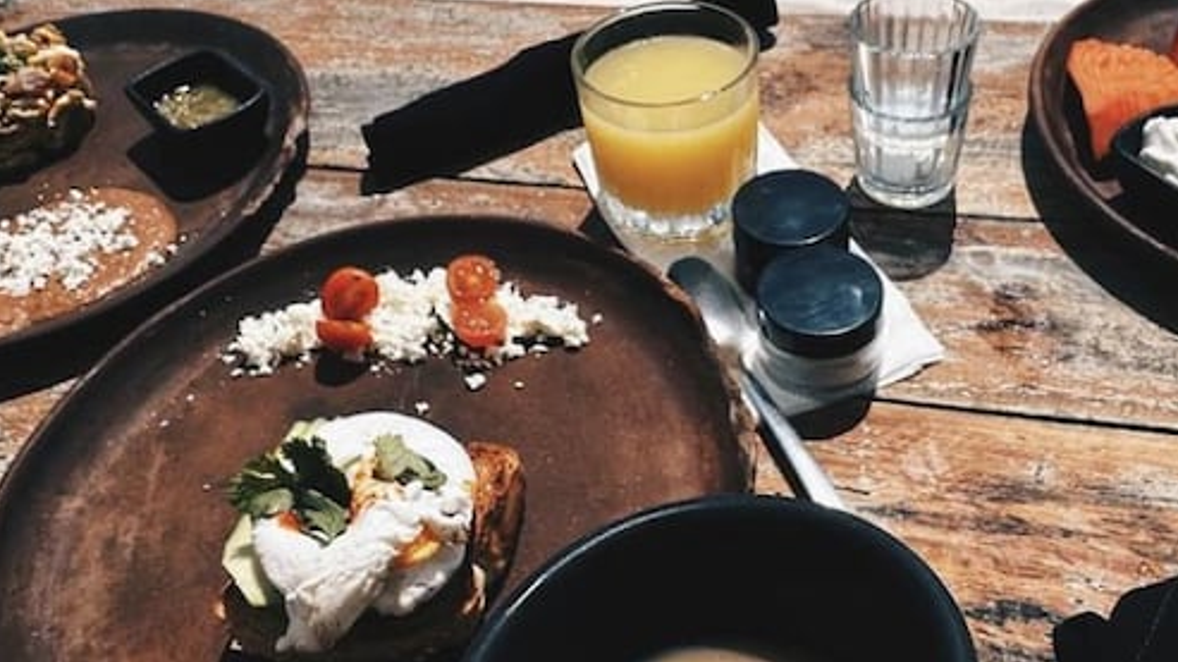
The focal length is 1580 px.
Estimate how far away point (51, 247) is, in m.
0.613
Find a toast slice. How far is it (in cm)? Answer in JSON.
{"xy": [436, 610], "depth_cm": 44.6}
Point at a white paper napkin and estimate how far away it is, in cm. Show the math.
Pixel: (897, 307)
Endpoints: (572, 154), (935, 359)
Size in pixels = sqrt((935 - 572)**2 + (359 - 154)**2) = 417 px
Physical size ~ 14.3 cm
Distance = focal length * physical size / size in pixels = 1580 * 14.3 / 417 = 54.2 cm
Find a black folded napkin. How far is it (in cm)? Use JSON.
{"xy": [517, 99], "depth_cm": 66.0}
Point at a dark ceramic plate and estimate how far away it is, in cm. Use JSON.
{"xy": [156, 524], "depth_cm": 50.1}
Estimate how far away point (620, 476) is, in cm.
49.7
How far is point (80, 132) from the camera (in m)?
0.681
